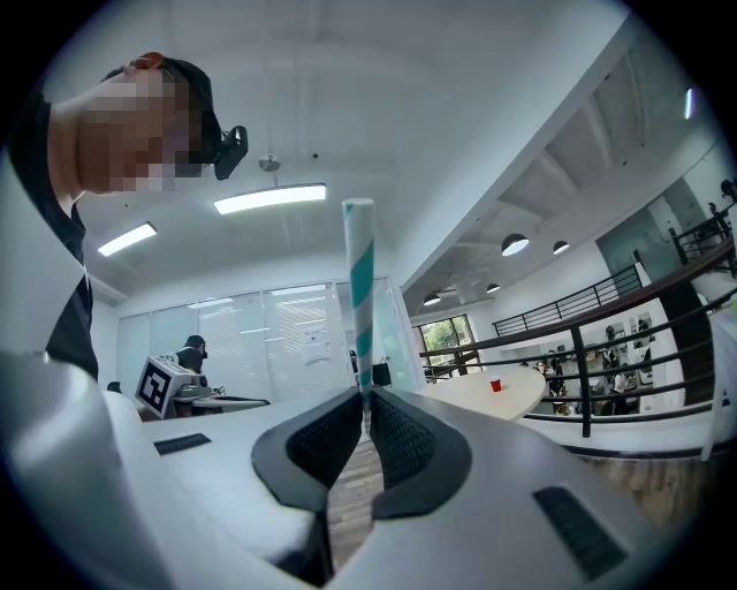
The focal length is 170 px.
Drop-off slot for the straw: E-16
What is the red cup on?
The red cup is on the pale table.
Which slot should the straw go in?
The straw should go in slot E-16.
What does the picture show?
A gripper holds a teal and white straw upright in a bright indoor space, with a person in a cap on the left and a table and railings on the right.
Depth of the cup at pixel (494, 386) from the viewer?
That's 0.79 metres.
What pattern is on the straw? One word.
Striped
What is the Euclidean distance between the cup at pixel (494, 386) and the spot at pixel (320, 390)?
Close to 1.96 metres.
